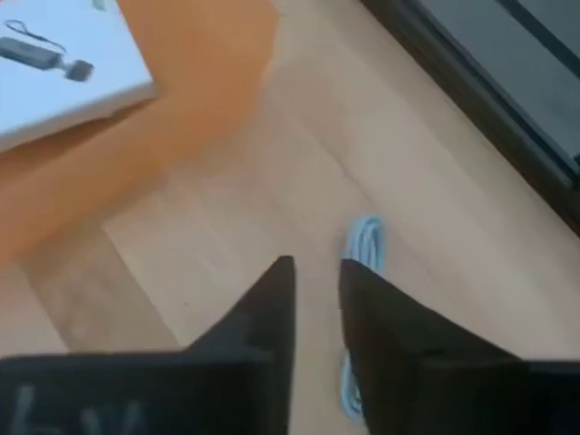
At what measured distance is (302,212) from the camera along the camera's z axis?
0.238m

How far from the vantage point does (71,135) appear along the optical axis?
9.05 inches

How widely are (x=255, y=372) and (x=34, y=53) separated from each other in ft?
0.767

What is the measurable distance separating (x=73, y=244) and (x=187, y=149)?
0.085 metres

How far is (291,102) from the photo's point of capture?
0.259 m

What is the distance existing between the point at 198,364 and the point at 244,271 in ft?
0.618

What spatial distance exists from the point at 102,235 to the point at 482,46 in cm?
29.2

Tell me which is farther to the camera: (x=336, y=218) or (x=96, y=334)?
(x=336, y=218)

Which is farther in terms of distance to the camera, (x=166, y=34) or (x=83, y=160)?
(x=166, y=34)

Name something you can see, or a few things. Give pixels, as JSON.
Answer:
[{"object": "pale blue cord", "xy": [361, 242]}]

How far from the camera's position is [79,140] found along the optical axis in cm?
23.0

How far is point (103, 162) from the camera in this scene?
22.8 centimetres

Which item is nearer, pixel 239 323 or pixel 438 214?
pixel 239 323

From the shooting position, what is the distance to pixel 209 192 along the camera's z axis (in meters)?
0.233

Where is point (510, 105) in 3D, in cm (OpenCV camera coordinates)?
(14.6, -7.4, 26.4)

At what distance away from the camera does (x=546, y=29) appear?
32.5 cm

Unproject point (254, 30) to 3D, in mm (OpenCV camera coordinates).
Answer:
(-25, -129, 270)

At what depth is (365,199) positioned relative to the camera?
24.6cm
